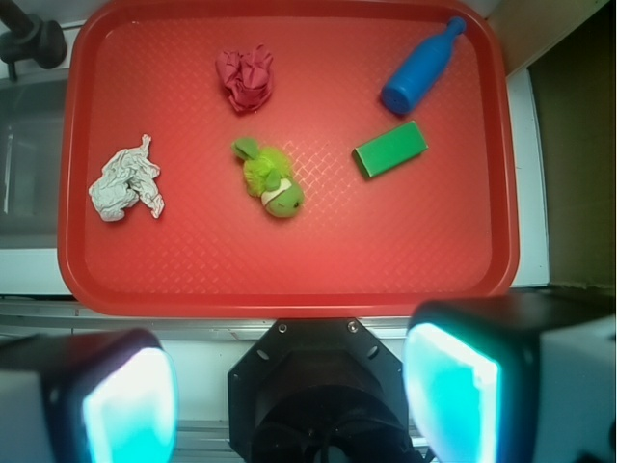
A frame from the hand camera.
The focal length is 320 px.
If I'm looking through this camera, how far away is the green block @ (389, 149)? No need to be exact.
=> around 285 mm
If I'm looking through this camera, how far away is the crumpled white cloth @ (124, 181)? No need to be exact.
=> around 279 mm
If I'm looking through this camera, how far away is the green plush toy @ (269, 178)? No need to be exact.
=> around 260 mm
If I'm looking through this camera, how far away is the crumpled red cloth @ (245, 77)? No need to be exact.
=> around 269 mm
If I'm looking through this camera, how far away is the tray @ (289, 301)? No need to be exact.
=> around 278 mm
